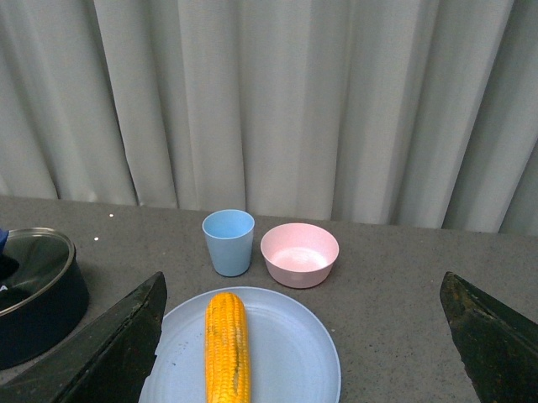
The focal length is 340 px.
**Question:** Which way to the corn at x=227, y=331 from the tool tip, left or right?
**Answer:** That's left.

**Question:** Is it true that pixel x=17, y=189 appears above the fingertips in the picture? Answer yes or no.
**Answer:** Yes.

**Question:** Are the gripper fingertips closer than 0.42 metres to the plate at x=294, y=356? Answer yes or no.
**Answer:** Yes.

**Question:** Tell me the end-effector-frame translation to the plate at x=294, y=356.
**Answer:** You'd move 0.021 metres to the right, 0.280 metres down and 0.174 metres forward.

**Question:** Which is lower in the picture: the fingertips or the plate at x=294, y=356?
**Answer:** In the picture, the plate at x=294, y=356 appears lower than the fingertips.

